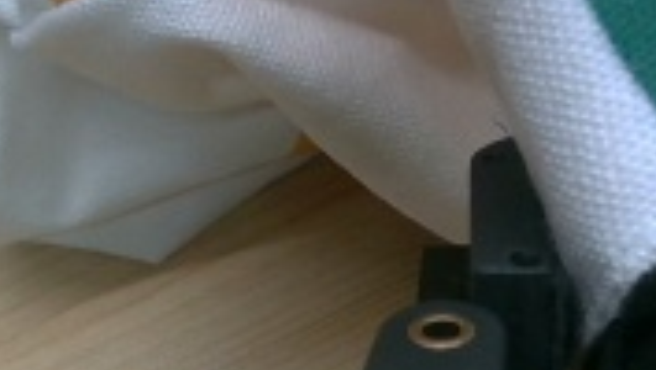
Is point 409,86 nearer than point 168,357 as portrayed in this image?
Yes

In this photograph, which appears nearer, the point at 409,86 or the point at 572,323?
the point at 572,323

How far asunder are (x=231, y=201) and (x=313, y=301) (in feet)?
0.10

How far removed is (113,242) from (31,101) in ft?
0.13

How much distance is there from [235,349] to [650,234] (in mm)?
120

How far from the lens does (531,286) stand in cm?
7.6

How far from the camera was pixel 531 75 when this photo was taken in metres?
0.07

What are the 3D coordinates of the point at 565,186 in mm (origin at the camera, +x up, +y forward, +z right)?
(0, 76, 23)

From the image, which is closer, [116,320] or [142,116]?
[142,116]

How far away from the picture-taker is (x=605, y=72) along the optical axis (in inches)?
2.78

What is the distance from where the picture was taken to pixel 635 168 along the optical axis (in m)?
0.07

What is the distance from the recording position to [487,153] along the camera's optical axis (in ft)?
0.32

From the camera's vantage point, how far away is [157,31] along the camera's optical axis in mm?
103

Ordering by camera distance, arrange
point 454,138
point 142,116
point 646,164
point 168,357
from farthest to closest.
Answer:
point 168,357, point 142,116, point 454,138, point 646,164

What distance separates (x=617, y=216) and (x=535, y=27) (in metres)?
0.02

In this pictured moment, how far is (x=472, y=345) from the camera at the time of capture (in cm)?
6.9

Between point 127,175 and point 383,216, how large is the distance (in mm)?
60

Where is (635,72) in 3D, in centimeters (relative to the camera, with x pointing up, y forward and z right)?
(1.0, 7.0, 2.8)

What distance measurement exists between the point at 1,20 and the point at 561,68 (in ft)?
0.30

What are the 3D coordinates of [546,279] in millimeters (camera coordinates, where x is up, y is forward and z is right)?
(-9, 76, 21)

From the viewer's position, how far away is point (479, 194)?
0.296 ft

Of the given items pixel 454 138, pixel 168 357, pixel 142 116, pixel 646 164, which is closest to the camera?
pixel 646 164

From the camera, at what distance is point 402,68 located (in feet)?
0.39
